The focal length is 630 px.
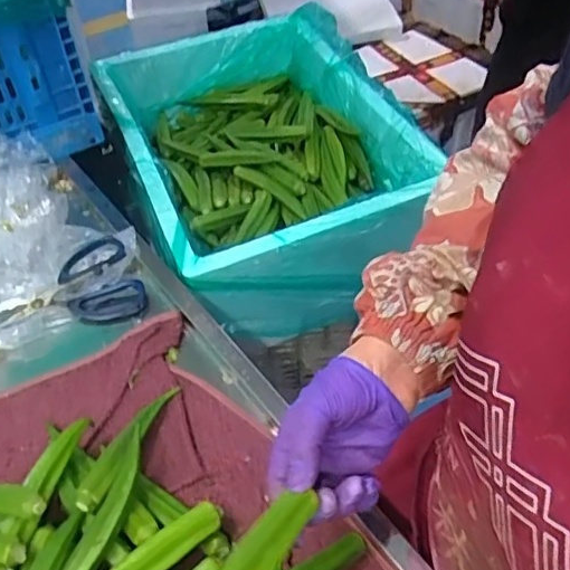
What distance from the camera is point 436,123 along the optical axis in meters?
1.881

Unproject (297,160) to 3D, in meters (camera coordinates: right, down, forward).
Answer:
(0.019, -0.183, 0.948)

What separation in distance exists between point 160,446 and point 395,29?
1.989 metres

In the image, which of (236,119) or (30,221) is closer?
(30,221)

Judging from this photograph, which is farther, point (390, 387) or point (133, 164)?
point (133, 164)

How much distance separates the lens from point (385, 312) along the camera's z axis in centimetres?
40.6

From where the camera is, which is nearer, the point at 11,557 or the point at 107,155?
the point at 11,557

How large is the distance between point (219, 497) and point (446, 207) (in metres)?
0.288

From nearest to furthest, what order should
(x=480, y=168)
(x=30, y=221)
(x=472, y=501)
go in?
(x=472, y=501)
(x=480, y=168)
(x=30, y=221)

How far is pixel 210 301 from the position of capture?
2.385 ft

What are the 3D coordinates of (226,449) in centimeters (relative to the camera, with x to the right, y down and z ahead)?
(-5.0, 14.2, 52.7)

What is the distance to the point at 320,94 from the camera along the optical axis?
1.033m

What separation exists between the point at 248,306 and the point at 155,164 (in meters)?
0.235

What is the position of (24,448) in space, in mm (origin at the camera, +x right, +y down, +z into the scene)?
(-230, 144, 541)

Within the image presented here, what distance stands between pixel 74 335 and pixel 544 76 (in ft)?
1.597

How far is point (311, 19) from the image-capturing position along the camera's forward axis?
1.010 meters

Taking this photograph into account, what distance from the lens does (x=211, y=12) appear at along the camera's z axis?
7.891 ft

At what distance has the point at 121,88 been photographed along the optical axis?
1023 mm

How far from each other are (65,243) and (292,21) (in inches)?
22.77

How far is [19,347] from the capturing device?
625 millimetres

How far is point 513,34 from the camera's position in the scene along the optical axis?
5.318 ft

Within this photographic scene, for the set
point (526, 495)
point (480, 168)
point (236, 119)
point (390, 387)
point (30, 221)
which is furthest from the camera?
point (236, 119)

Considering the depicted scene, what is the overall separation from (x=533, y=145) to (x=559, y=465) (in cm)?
14.1
